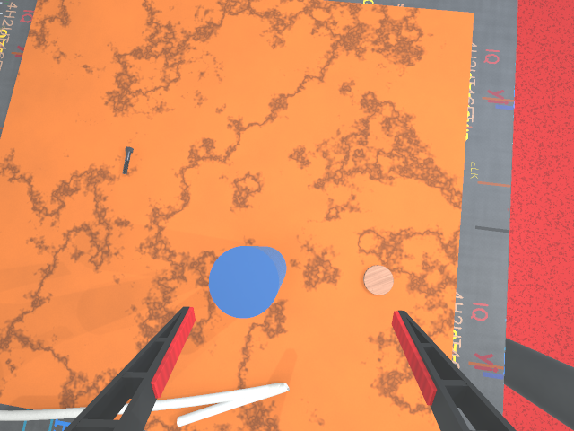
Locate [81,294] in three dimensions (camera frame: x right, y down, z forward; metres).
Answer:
(-0.138, 0.053, 0.178)

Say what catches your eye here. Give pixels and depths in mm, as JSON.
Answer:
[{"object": "coin", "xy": [378, 279], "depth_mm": 169}, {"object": "bolt", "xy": [127, 159], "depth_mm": 185}, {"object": "cylinder", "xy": [247, 280], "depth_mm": 108}]

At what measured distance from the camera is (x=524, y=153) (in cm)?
110.4

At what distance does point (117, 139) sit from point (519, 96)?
5.016 feet

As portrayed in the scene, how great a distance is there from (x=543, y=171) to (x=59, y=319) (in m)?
1.534

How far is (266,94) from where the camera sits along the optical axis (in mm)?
190

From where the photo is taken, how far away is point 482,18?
0.631 ft

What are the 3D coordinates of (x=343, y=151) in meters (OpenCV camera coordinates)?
(0.039, -0.044, 0.182)

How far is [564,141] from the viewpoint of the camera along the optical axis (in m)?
1.103

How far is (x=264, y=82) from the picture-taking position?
0.191m

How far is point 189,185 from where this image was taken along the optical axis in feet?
0.604

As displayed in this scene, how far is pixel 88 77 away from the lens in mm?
197

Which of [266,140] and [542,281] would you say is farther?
[542,281]

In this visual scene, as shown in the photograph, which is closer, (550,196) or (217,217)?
(217,217)

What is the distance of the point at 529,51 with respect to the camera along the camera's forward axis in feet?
3.788

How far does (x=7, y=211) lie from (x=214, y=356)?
0.178 m

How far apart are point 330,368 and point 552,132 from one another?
4.923 ft

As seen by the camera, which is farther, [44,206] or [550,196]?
[550,196]
